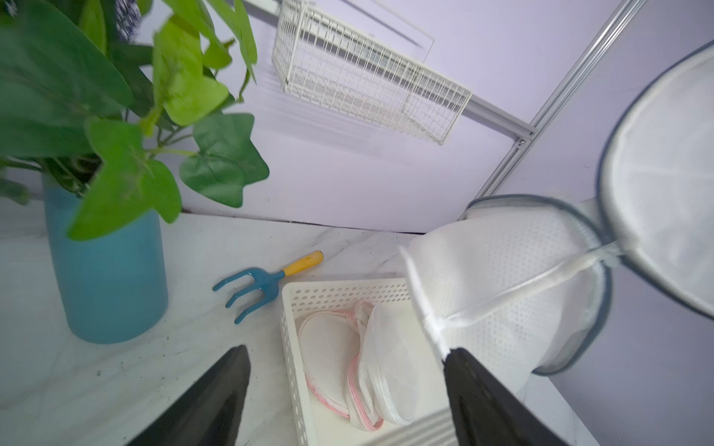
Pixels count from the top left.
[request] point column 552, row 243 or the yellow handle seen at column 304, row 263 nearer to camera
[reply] Point column 552, row 243
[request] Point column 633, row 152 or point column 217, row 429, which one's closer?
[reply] Point column 217, row 429
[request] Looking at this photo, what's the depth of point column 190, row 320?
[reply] Around 36.9cm
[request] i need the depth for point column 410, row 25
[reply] Around 43.3cm
